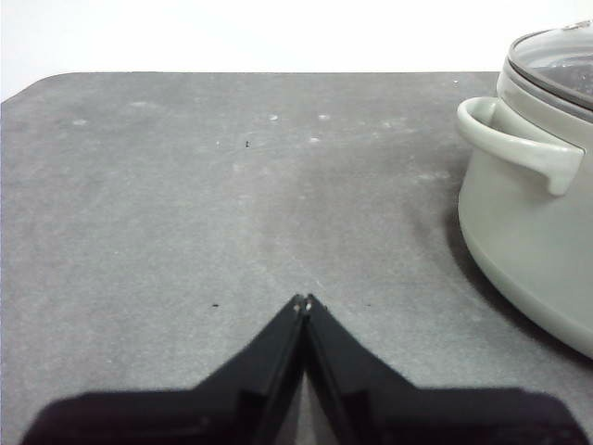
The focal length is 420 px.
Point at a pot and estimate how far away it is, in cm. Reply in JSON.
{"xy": [525, 195], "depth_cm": 22.1}
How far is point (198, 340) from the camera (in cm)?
24.7
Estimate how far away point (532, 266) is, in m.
0.228
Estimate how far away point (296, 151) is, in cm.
45.7
